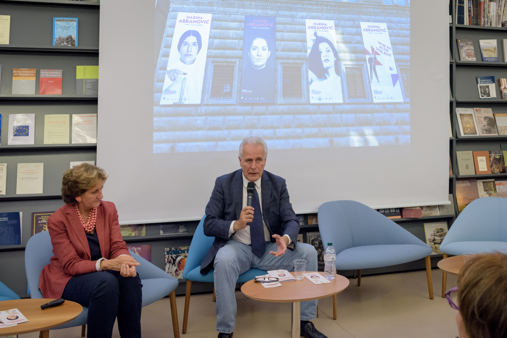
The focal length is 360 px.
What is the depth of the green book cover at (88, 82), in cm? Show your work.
Opposite edges: (87, 65), (87, 95)
Physical span: about 23.9 cm
Span in pixels = 95 - 65 = 30 px
Distance from the camera = focal length * physical span / span in pixels = 360 * 23.9 / 30 = 286.8 cm
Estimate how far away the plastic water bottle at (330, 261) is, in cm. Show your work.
Opposite edges: (330, 242), (329, 280)
Physical span: about 21.6 cm
Span in pixels = sqrt((330 - 329)^2 + (280 - 242)^2) = 38 px
Distance from the camera = focal length * physical span / span in pixels = 360 * 21.6 / 38 = 204.6 cm
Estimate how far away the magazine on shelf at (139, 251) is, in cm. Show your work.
Opposite edges: (128, 248), (151, 248)
Physical span: about 19.2 cm
Span in pixels = 151 - 128 = 23 px
Distance from the camera = focal length * physical span / span in pixels = 360 * 19.2 / 23 = 300.5 cm
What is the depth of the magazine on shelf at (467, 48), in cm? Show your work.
Opposite edges: (464, 39), (468, 60)
Physical span: about 23.1 cm
Span in pixels = sqrt((468 - 464)^2 + (60 - 39)^2) = 21 px
Distance from the camera = focal length * physical span / span in pixels = 360 * 23.1 / 21 = 396.0 cm
